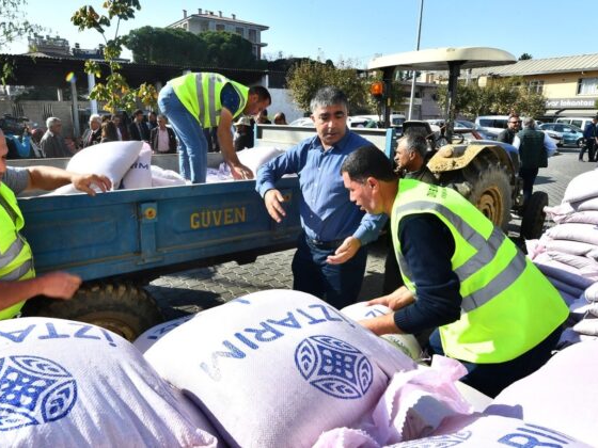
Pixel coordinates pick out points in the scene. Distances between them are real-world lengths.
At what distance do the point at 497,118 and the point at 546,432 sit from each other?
2212cm

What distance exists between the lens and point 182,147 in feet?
12.5

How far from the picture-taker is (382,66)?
5526mm

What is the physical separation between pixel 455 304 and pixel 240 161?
2.72 meters

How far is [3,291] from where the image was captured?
1.72 metres

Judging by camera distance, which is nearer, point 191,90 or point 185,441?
point 185,441

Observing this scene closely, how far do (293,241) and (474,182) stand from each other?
88.1 inches

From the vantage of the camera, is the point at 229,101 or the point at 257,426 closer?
the point at 257,426

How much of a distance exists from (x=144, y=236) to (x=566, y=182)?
1172cm

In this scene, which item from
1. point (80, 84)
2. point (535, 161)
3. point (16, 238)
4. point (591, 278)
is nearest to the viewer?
point (16, 238)

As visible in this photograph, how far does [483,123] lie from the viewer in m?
21.5

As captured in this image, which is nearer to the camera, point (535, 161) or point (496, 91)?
point (535, 161)

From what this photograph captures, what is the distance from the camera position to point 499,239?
73.3 inches

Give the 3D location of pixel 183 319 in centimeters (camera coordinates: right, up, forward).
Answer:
(-54, -44, 210)

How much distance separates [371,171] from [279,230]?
1.38 meters

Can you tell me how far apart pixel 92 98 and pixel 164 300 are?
4440mm

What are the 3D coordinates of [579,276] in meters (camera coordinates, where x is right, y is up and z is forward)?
(1.73, -0.33, 3.03)

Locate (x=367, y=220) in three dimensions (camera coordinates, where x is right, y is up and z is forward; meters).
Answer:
(0.36, 0.02, 2.50)

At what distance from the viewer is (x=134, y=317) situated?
2.53 metres

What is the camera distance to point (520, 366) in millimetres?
1946

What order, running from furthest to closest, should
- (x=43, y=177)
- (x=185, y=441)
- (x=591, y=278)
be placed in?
(x=591, y=278) > (x=43, y=177) > (x=185, y=441)

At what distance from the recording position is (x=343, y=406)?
134 centimetres

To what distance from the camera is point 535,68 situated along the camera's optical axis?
42.8m
